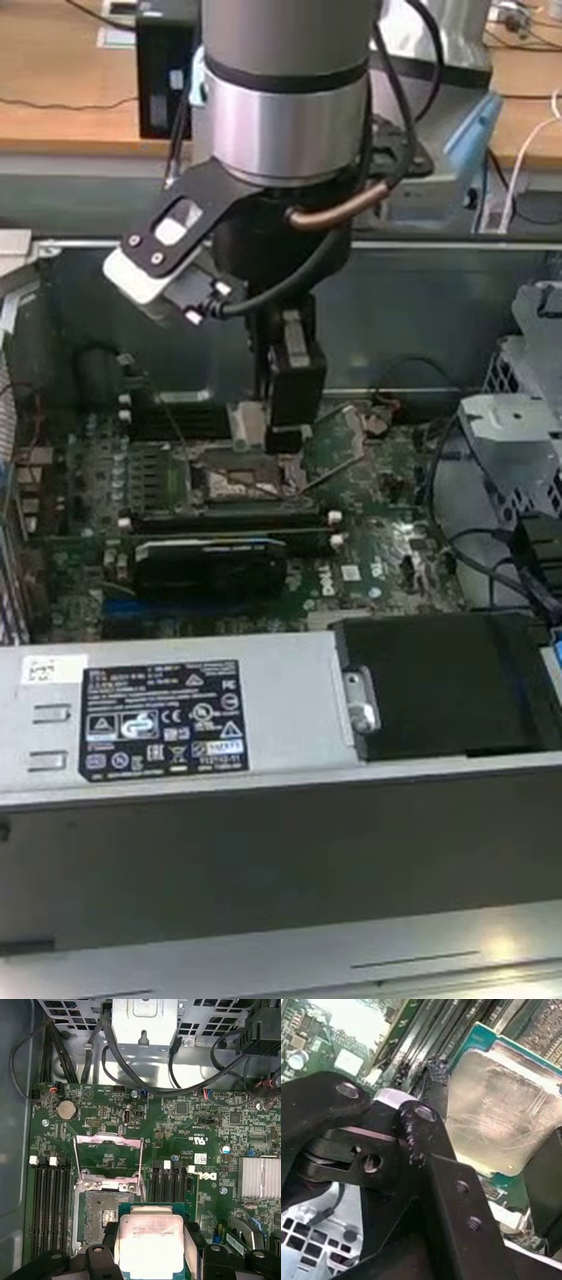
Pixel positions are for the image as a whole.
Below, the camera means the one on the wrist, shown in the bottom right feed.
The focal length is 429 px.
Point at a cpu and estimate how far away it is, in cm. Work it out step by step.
Position in the image: (504, 1116)
Edge pixels: (449, 1079), (547, 1136)
Size in the image = √((547 - 449)² + (1136 - 1079)²) = 113 px
Actual size ≈ 4.0 cm
Depth = focal length · actual size / size in the image = 429 · 4.0 / 113 = 15.2 cm
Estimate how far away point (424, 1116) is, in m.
0.11
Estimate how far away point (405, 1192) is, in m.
0.10
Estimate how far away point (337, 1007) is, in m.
0.22
